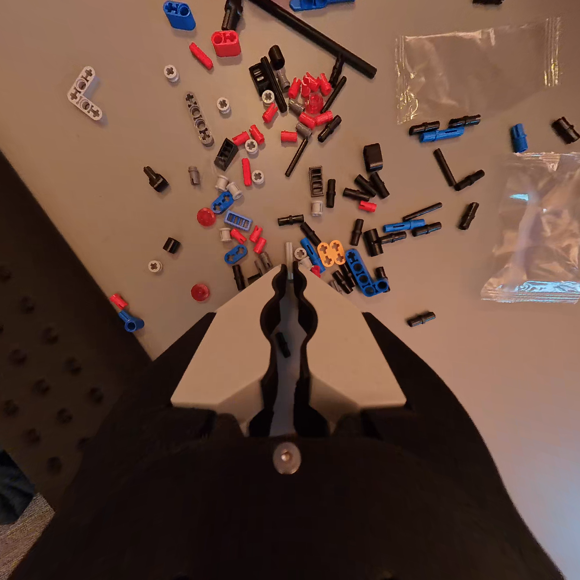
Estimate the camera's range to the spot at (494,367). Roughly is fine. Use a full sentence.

The picture puts the spot at (494,367) at a depth of 16 cm.

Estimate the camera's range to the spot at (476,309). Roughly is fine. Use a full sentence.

The picture puts the spot at (476,309) at a depth of 15 cm.

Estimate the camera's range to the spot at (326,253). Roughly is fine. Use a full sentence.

The picture puts the spot at (326,253) at a depth of 15 cm.

